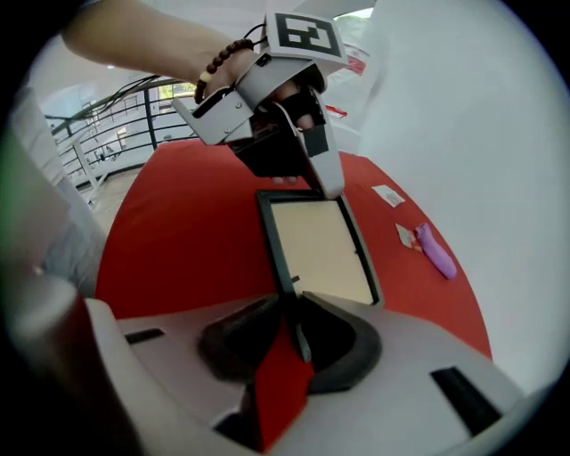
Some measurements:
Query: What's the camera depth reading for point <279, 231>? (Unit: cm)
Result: 12.1cm.
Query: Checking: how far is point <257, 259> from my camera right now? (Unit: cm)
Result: 14.6cm.
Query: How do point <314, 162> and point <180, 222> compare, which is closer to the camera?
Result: Point <314, 162>.
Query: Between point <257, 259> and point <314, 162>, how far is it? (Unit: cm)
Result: 11.6cm.
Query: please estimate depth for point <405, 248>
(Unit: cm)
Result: 22.0cm.
